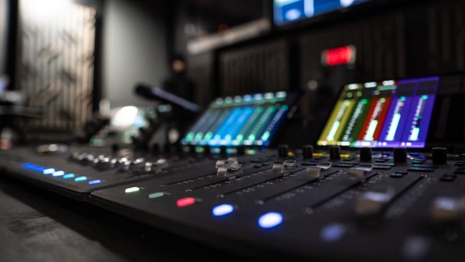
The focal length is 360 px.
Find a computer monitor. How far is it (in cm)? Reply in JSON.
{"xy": [382, 114], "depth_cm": 61.3}
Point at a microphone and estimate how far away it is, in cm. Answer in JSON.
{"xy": [164, 97], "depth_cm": 98.7}
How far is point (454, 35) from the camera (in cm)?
139.4
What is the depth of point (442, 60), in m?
1.427
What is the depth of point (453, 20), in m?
1.396
